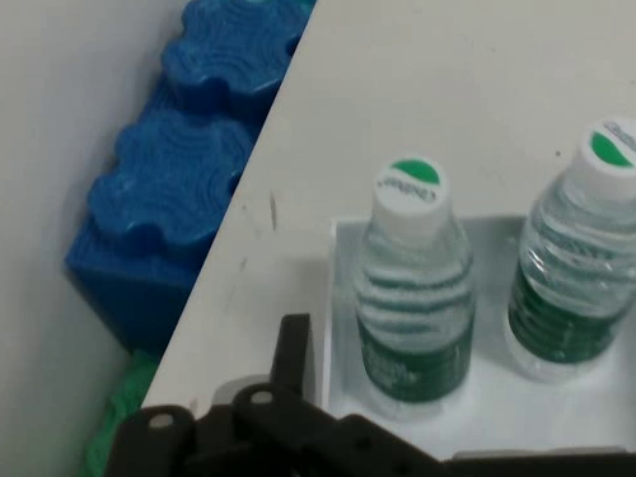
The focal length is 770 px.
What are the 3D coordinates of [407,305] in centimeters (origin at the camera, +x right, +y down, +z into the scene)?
(4.0, 3.0, 34.0)

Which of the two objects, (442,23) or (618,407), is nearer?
(618,407)

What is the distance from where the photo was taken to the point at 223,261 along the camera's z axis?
21.04 inches

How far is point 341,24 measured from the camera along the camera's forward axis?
66.3 cm

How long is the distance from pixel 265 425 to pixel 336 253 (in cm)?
31.9

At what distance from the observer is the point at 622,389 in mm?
443

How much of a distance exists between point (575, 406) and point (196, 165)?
1.129 ft

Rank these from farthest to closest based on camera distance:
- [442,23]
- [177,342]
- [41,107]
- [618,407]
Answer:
[442,23], [41,107], [177,342], [618,407]

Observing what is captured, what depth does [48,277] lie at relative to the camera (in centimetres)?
63.6

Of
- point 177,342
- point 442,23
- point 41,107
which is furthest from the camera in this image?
point 442,23

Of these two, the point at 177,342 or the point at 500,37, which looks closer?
the point at 177,342

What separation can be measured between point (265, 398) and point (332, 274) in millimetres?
292

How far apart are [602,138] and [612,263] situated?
6.1 cm

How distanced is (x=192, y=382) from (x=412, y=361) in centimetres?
16.9

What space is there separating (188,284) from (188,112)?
172 millimetres

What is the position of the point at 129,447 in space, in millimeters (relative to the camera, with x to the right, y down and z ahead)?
(-30, 33, 125)

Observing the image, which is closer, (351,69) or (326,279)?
(326,279)

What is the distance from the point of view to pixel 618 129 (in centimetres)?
32.0

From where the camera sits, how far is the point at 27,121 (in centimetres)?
57.8

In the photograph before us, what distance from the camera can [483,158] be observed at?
56.2 cm

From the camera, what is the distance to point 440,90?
60.6cm

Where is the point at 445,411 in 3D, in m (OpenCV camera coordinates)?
(0.075, 0.102, 0.450)

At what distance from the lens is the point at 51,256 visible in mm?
632
